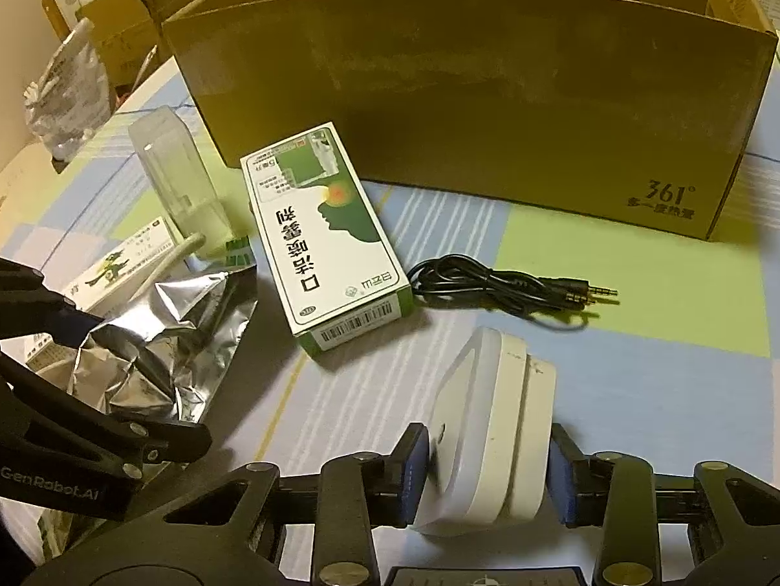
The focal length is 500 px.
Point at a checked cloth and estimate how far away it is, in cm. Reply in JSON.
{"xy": [744, 388], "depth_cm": 20.2}
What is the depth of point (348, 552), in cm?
6.5
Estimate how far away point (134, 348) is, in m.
0.17
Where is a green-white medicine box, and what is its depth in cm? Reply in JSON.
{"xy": [325, 232], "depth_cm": 20.9}
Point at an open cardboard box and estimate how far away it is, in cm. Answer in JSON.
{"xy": [473, 98], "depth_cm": 20.9}
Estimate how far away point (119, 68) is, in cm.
85.5
